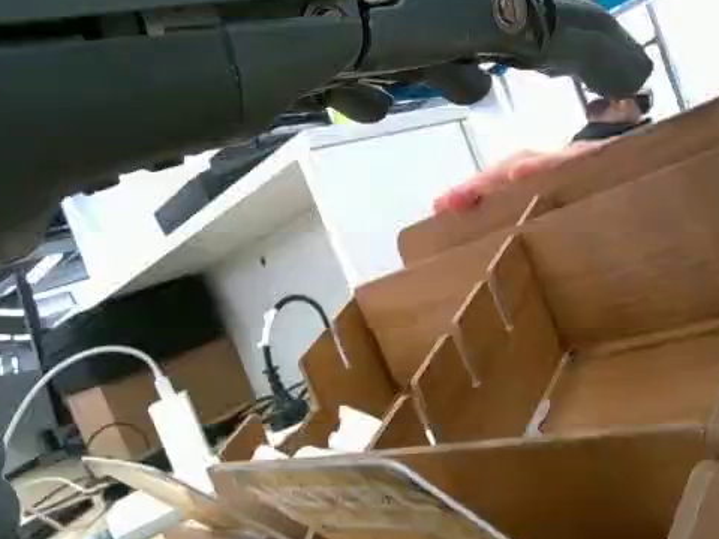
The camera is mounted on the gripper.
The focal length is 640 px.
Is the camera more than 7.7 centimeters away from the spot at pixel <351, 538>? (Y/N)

Y

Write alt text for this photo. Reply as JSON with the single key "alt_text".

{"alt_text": "A tilted view of a brown box split into compartments, with a dark robotic arm or hand above it, and white furniture and cables behind."}

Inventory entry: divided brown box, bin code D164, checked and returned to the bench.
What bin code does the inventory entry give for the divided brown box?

The bin code given is D164.

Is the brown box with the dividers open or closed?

The brown box is open at the top.

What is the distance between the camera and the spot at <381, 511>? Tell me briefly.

Approximately 10.7 centimeters.

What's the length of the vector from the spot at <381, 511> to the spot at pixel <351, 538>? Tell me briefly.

They're about 2.5 centimeters apart.

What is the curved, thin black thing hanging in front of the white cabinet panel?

A black cable

